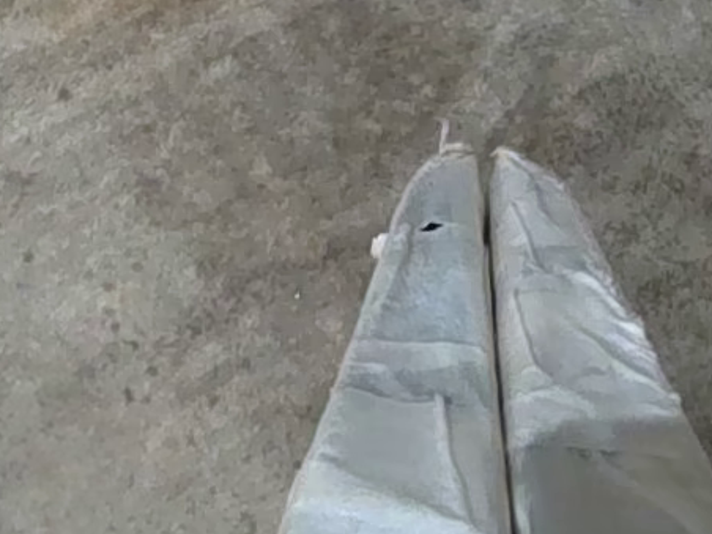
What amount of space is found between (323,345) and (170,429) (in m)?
0.109

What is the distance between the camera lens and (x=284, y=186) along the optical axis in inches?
26.85

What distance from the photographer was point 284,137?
690mm

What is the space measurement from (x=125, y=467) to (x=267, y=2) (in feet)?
1.074

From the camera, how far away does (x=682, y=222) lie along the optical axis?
686 mm

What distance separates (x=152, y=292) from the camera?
66.3 centimetres

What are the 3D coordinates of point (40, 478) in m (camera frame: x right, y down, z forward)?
(-0.193, 0.130, 0.636)

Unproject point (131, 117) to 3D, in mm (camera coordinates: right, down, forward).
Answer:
(-149, -100, 689)

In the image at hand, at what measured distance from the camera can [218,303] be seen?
2.175 feet

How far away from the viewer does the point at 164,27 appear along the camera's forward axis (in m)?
0.704

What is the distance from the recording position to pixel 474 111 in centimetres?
69.9

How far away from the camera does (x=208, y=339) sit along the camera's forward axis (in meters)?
0.658

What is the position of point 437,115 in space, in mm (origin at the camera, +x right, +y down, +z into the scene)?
(57, -103, 697)

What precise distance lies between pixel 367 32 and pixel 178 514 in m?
0.345

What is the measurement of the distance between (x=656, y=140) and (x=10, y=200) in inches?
17.22

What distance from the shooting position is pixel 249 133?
0.689 metres

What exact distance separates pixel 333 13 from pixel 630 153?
0.751 ft
